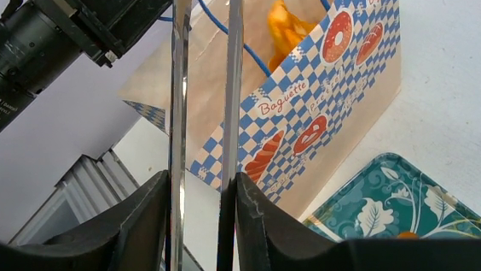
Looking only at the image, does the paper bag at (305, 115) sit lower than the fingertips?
No.
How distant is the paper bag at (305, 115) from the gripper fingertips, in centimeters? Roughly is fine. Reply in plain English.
The gap between the jaw tips and the paper bag at (305, 115) is about 22 centimeters.
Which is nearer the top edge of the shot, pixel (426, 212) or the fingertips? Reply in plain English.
The fingertips are nearer the top of the shot than pixel (426, 212).
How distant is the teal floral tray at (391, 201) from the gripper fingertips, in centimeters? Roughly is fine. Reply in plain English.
The gap between the jaw tips and the teal floral tray at (391, 201) is about 39 centimeters.
